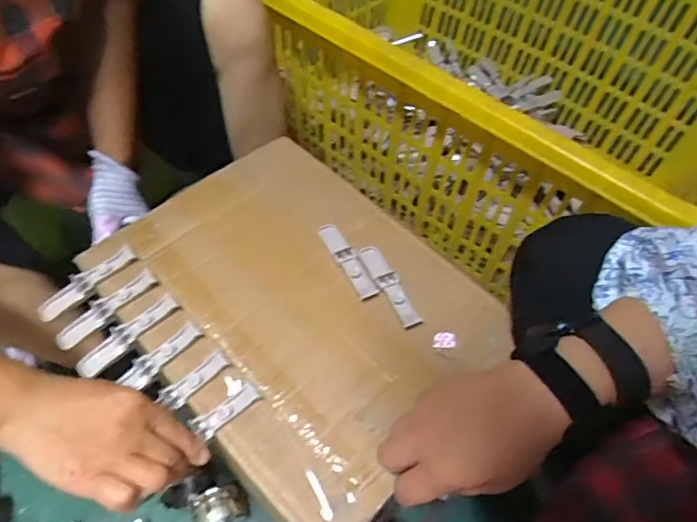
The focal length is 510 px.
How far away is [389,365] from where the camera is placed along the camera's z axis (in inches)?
17.93

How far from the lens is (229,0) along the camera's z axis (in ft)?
1.856

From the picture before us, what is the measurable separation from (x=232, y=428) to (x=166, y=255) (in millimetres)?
192

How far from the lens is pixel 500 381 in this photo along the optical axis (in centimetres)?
34.5

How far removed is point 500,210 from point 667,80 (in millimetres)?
511

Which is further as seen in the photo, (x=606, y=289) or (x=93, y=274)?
(x=93, y=274)

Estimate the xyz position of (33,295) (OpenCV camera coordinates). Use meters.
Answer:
(-0.340, 0.037, 0.547)

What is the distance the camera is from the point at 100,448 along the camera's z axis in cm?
34.2

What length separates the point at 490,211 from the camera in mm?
682

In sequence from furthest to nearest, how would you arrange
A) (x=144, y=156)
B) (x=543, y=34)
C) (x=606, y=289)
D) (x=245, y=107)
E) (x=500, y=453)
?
(x=543, y=34) → (x=144, y=156) → (x=245, y=107) → (x=606, y=289) → (x=500, y=453)

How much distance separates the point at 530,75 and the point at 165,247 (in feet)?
2.879

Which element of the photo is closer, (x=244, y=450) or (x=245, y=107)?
(x=244, y=450)

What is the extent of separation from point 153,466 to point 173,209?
27.7 centimetres

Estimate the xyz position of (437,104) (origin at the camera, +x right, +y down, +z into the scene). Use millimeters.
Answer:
(103, -180, 584)

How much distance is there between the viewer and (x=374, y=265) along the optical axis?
0.511 metres

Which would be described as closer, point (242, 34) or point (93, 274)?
point (93, 274)

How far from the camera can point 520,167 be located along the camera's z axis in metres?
0.578

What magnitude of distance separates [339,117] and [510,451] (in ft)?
2.323

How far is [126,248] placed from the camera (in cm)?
51.1

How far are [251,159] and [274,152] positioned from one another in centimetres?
2.9

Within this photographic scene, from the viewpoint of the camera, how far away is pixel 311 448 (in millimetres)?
414

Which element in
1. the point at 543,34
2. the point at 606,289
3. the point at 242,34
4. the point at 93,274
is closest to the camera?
the point at 606,289

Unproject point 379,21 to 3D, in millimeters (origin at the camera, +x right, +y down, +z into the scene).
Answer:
(70, -544, 1152)
